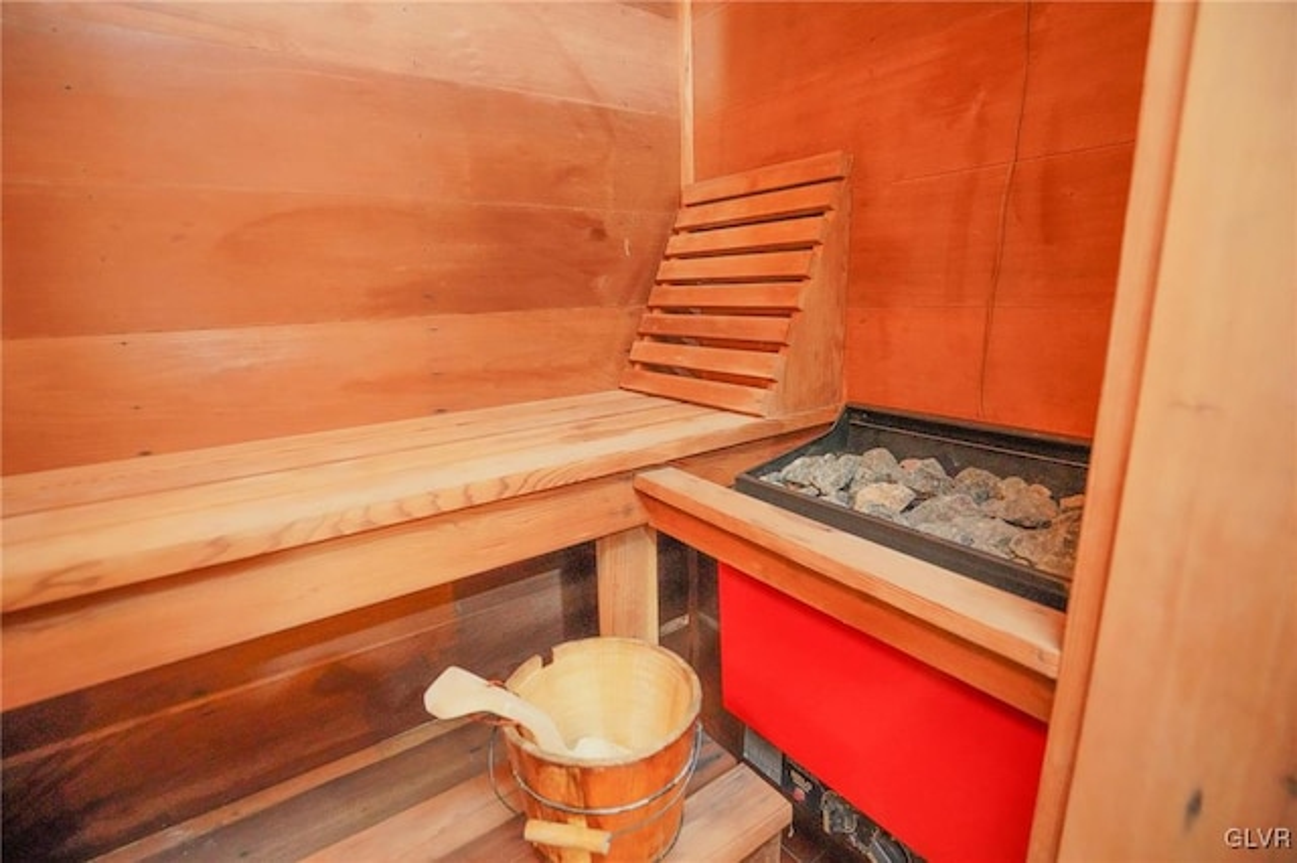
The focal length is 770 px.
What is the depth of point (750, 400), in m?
1.316
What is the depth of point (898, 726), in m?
0.943
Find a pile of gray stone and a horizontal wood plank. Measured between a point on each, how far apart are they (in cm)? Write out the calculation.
Pile of gray stone: at (949, 505), depth: about 104.0 cm
Horizontal wood plank: at (874, 570), depth: about 87.2 cm
Difference across the image: about 16.0 cm
Depth difference = 104.0 - 87.2 = 16.8 cm
Distance = sqrt(difference across the image^2 + depth difference^2) = sqrt(16.0^2 + 16.8^2) = 23.2 cm
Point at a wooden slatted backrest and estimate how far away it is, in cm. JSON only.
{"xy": [752, 292], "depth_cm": 137.6}
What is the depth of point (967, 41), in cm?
115.2
